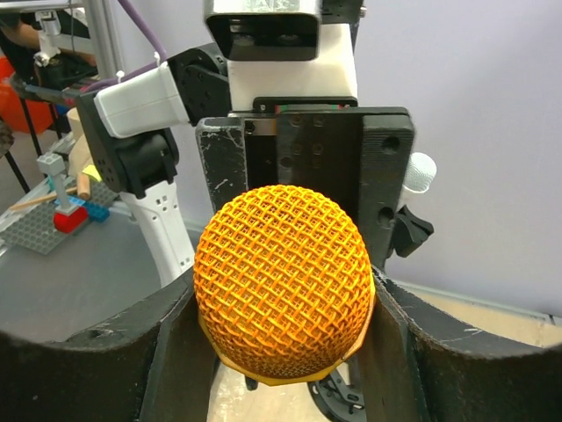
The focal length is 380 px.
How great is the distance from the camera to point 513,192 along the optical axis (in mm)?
689

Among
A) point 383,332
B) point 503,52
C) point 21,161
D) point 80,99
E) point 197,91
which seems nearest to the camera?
point 383,332

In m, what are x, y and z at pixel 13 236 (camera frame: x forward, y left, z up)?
(0.828, 0.577, -0.054)

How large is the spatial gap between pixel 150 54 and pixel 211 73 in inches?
19.27

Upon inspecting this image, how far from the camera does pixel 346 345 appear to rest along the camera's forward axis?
0.103 meters

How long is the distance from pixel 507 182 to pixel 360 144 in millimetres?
636

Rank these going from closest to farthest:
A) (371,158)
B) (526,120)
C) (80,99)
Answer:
(371,158) → (80,99) → (526,120)

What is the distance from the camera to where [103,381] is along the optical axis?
5.8 centimetres

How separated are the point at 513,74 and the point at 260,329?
2.084 ft

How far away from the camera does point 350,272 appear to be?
0.104 m

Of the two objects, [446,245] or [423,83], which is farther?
[446,245]

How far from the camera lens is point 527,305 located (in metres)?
0.854

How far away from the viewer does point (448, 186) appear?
715 millimetres

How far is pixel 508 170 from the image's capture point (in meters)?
0.664

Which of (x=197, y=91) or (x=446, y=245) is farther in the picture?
(x=446, y=245)

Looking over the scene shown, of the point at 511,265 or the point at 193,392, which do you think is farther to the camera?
the point at 511,265

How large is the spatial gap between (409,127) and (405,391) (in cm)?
11.2

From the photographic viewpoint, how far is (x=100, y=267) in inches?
31.95

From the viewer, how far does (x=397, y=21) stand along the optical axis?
0.563 m

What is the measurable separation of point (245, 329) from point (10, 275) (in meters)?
0.872

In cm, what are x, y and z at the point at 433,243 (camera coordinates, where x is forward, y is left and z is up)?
(81.0, -32.8, -7.1)

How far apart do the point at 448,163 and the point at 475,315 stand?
0.349 metres

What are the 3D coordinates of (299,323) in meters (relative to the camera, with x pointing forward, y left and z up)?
(0.100, -0.005, -0.029)
